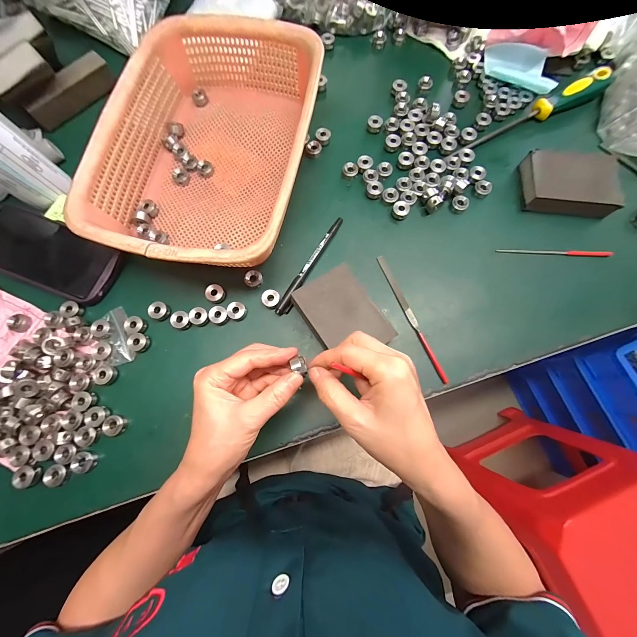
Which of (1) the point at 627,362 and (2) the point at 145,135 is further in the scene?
(1) the point at 627,362

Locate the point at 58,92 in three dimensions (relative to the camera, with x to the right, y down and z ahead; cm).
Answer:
(-34.0, -29.5, 36.1)

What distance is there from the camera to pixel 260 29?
31.1 centimetres

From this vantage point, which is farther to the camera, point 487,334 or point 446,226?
point 446,226

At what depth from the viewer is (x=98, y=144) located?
29.0 cm

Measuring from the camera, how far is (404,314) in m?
0.307

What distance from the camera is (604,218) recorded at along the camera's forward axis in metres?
0.336

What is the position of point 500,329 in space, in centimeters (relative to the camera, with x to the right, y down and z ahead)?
(20.2, 1.3, 30.7)

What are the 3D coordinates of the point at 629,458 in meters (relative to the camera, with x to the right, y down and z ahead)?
(0.642, 0.288, 0.570)

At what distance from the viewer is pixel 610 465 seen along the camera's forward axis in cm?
56.9

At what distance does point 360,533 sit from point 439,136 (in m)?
0.441

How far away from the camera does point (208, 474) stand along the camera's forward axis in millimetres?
198

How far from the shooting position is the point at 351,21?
0.400 metres

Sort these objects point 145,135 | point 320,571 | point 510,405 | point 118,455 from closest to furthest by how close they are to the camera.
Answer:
point 320,571
point 118,455
point 145,135
point 510,405

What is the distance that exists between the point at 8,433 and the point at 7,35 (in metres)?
0.442

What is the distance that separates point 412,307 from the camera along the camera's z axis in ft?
1.027

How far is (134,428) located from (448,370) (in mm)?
341

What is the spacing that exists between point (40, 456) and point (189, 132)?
404mm

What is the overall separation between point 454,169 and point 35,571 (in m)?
0.774

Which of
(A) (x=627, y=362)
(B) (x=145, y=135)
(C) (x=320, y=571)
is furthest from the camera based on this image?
(A) (x=627, y=362)

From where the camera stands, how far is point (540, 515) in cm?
53.4

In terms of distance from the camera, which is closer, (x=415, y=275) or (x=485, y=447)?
(x=415, y=275)

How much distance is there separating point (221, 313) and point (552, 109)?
0.493 metres
